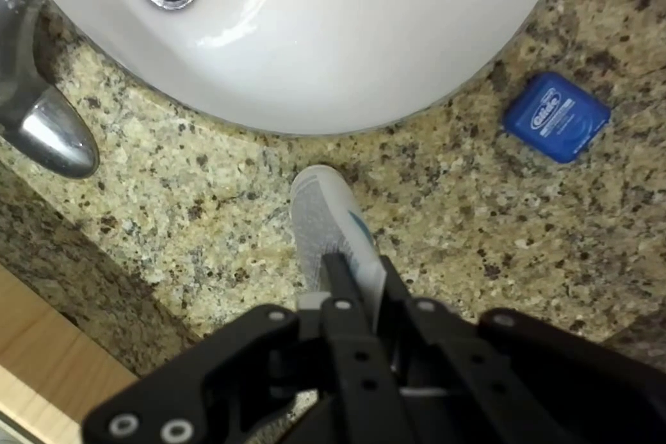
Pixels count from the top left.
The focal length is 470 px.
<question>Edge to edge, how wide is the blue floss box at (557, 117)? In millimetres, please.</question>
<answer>Roughly 52 mm.</answer>
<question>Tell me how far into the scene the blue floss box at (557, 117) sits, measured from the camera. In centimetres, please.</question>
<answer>Maybe 28.5 cm.</answer>
